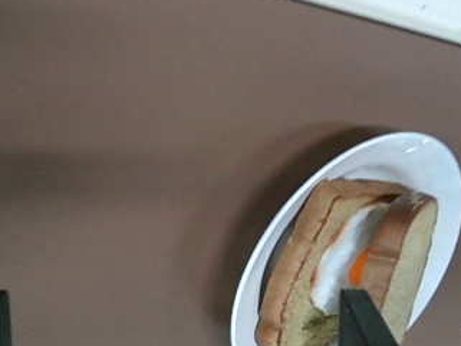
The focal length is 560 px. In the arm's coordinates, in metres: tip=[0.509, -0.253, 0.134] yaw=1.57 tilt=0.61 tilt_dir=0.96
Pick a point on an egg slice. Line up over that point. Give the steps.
Egg slice: at (342, 263)
Going straight down, the gripper lands at: (49, 120)
Offset right in the image: about 0.165 m
Offset up in the image: about -0.134 m
Image right, in the arm's axes = (cos(yaw), sin(yaw)) = (cos(1.57), sin(1.57)) = (0.001, 1.000)
Image up, in the arm's axes = (-sin(yaw), cos(yaw)) = (-1.000, 0.001)
Move = offset right * image right + offset up * image up = 0.165 * (0.001, 1.000) + (-0.134) * (-1.000, 0.001) = (0.134, 0.165) m
New position = tip + move = (0.509, -0.253) + (0.134, 0.165) = (0.643, -0.088) m
Length of the move = sqrt(0.134^2 + 0.165^2) = 0.213 m
Lined up already (within 0.02 m)? 0.213 >= 0.02, so no
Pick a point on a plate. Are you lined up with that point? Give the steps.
Plate: at (412, 160)
Going straight down, the gripper lands at: (49, 120)
Offset right in the image: about 0.239 m
Offset up in the image: about -0.085 m
Image right, in the arm's axes = (cos(yaw), sin(yaw)) = (cos(1.57), sin(1.57)) = (0.001, 1.000)
Image up, in the arm's axes = (-sin(yaw), cos(yaw)) = (-1.000, 0.001)
Move = offset right * image right + offset up * image up = 0.239 * (0.001, 1.000) + (-0.085) * (-1.000, 0.001) = (0.085, 0.239) m
New position = tip + move = (0.509, -0.253) + (0.085, 0.239) = (0.594, -0.014) m
Length of the move = sqrt(0.085^2 + 0.239^2) = 0.254 m
Lined up (within 0.02 m)? 0.254 >= 0.02, so no
